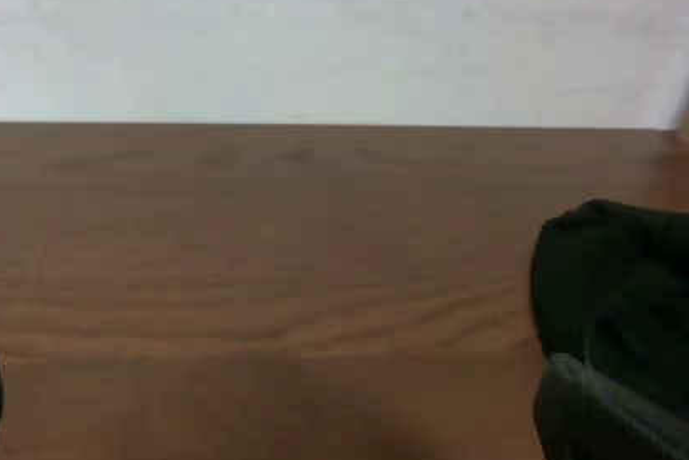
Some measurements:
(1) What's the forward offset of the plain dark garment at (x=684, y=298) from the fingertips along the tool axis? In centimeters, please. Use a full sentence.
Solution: The gripper's remaining advance to be level with the plain dark garment at (x=684, y=298) is 20.1 cm.
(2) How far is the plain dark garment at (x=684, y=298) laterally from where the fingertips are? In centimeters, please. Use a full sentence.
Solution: The arm's lateral step to align the jaws with the plain dark garment at (x=684, y=298) is 25.1 cm to the right.
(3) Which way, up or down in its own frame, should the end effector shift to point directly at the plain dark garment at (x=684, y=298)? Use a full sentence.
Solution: For pointing at the plain dark garment at (x=684, y=298), the required vertical shift in the end effector's frame is down.
